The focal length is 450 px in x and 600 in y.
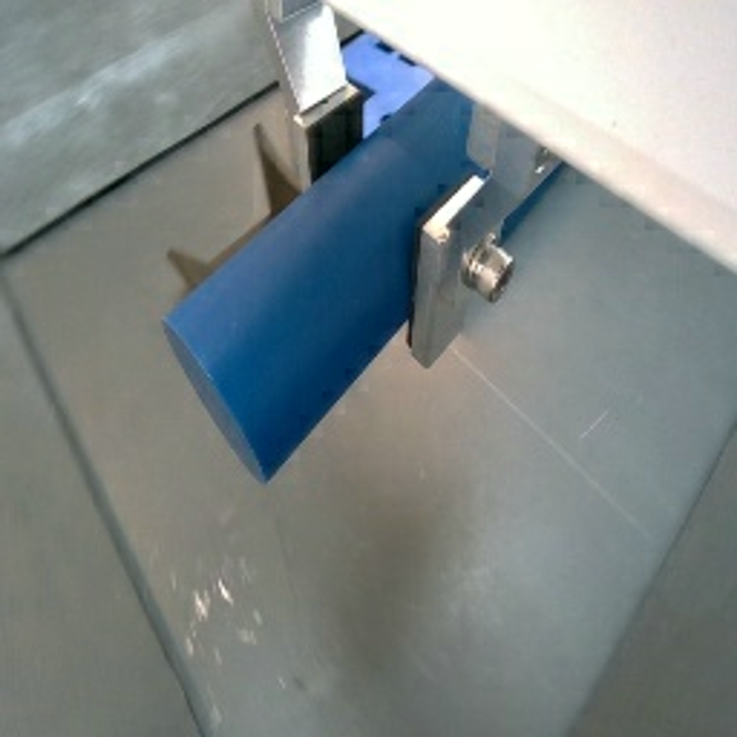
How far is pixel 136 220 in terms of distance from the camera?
44.6 centimetres

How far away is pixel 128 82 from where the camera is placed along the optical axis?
472 mm

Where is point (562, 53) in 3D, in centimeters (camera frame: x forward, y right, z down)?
(6.1, 2.8, -3.2)

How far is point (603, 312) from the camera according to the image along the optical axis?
14.16 inches

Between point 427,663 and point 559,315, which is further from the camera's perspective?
point 559,315

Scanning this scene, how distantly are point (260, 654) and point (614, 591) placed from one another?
0.693 feet

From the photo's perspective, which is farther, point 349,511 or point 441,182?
point 349,511

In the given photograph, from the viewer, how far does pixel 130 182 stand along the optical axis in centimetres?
47.5

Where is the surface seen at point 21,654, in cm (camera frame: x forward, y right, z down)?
(21.8, -16.5, 10.5)

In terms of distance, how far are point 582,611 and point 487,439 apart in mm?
97

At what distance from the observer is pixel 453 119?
0.13 meters

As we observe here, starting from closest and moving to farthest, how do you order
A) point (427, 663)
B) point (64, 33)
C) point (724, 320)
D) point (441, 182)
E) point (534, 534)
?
point (441, 182)
point (427, 663)
point (534, 534)
point (724, 320)
point (64, 33)

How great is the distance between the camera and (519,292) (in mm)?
374

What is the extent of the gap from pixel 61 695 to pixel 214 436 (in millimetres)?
145

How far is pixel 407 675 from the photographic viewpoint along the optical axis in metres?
0.25

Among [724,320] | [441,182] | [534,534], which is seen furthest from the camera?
[724,320]

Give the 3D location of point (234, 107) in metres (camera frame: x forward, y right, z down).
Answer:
(0.520, -0.146, -0.227)

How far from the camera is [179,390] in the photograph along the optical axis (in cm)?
34.9

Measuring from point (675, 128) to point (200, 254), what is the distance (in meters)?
0.41

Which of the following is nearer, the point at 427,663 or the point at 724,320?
the point at 427,663

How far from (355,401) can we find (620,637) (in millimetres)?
198

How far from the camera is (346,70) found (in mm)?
456

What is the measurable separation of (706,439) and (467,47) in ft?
1.08
